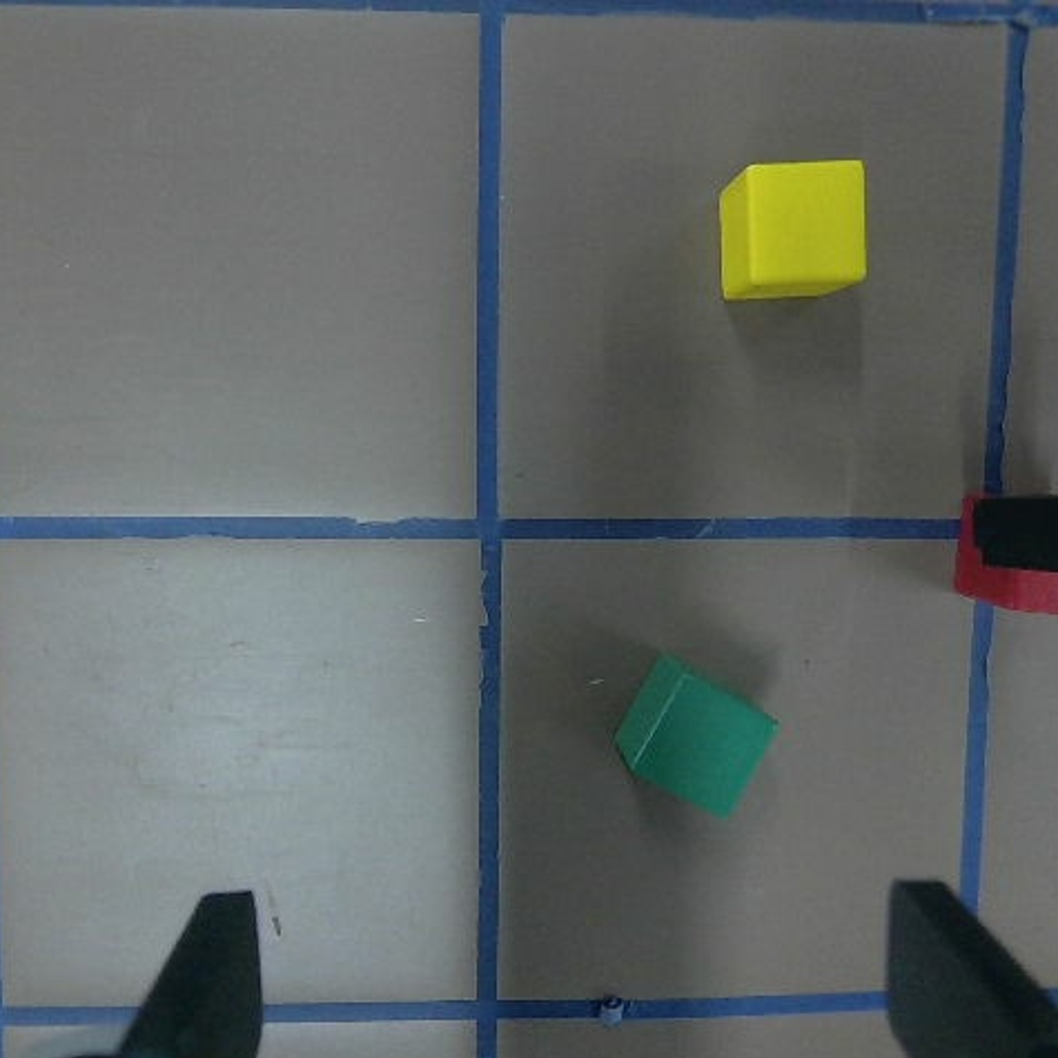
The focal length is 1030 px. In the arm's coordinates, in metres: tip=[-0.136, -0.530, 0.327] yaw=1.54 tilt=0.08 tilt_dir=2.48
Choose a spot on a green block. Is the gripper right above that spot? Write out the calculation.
Green block: at (693, 740)
Going straight down, the gripper lands at: (484, 626)
Error right in the picture ≈ 0.087 m
Error up in the picture ≈ -0.045 m
Picture right, in the arm's axes = (cos(yaw), sin(yaw)) = (cos(1.54), sin(1.54)) = (0.031, 1.000)
Picture up, in the arm's axes = (-sin(yaw), cos(yaw)) = (-1.000, 0.031)
Move = error right × picture right + error up × picture up = 0.087 × (0.031, 1.000) + (-0.045) × (-1.000, 0.031) = (0.048, 0.086) m
Goal = tip + move = (-0.136, -0.530) + (0.048, 0.086) = (-0.088, -0.444) m
Distance to move = √(0.048² + 0.086²) = 0.098 m
Lined up (within 0.02 m)? 0.098 ≥ 0.02, so no
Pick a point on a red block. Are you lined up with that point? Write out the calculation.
Red block: at (1010, 589)
Going straight down, the gripper lands at: (484, 626)
Error right in the picture ≈ 0.229 m
Error up in the picture ≈ 0.017 m
Picture right, in the arm's axes = (cos(yaw), sin(yaw)) = (cos(1.54), sin(1.54)) = (0.031, 1.000)
Picture up, in the arm's axes = (-sin(yaw), cos(yaw)) = (-1.000, 0.031)
Move = error right × picture right + error up × picture up = 0.229 × (0.031, 1.000) + 0.017 × (-1.000, 0.031) = (-0.010, 0.230) m
Goal = tip + move = (-0.136, -0.530) + (-0.010, 0.230) = (-0.146, -0.300) m
Distance to move = √((-0.010)² + 0.230²) = 0.230 m
Lined up (within 0.02 m)? 0.230 ≥ 0.02, so no
